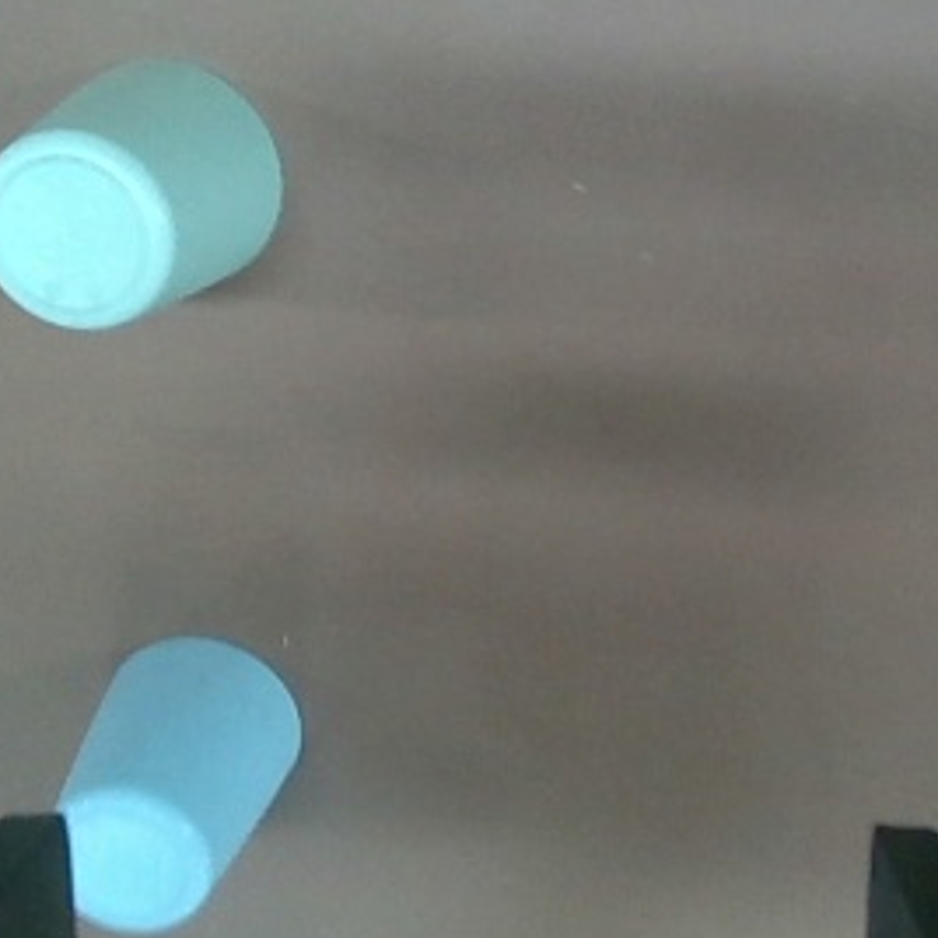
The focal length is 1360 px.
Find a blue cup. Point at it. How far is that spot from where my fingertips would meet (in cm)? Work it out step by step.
Where the fingertips would meet: at (483, 855), depth ~ 16.4 cm
Blue cup: at (180, 782), depth ~ 44.1 cm
Forward = object depth - fingertip depth = 44.1 - 16.4 = 27.7 cm
Right of the fingertips ~ -11.7 cm
Down from the fingertips ~ 7.7 cm
Distance = sqrt(forward**2 + right**2 + down**2) = sqrt(27.7**2 + (-11.7)**2 + 7.7**2) = 31.0 cm
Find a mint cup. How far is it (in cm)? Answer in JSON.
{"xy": [131, 190], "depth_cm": 36.0}
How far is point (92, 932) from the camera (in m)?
0.549
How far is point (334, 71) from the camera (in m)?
0.433
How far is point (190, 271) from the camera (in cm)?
38.8
